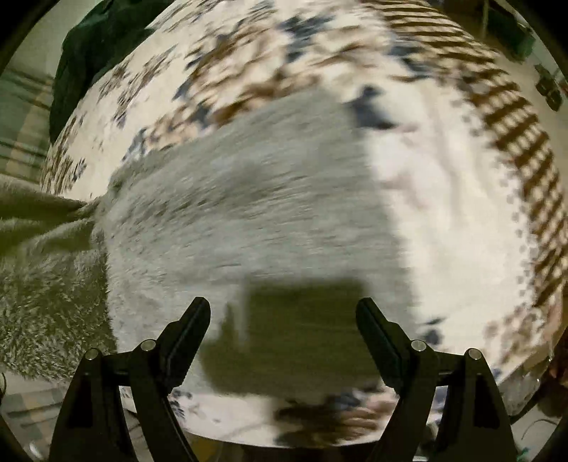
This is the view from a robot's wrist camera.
(1) Do you have the bedspread in sight? (Y/N)
Solution: Y
(2) What distance separates the spot at pixel [339, 256] from the camera? Measure in m.
Solution: Close to 0.189 m.
